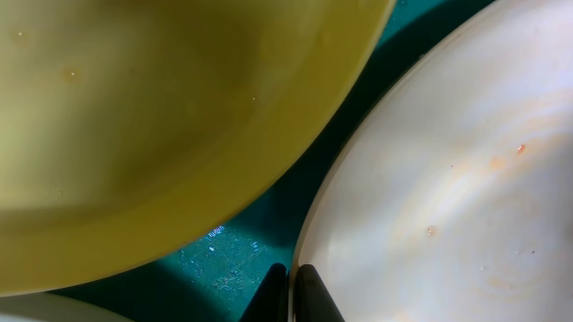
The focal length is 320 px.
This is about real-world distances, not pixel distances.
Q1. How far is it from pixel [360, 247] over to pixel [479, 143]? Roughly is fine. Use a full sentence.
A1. As the crow flies, pixel [360, 247] to pixel [479, 143] is 0.05 m.

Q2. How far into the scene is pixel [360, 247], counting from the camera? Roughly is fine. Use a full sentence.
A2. Pixel [360, 247] lies at roughly 0.10 m from the camera.

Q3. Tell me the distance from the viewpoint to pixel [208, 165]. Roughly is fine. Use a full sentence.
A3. Pixel [208, 165] sits 0.08 m from the camera.

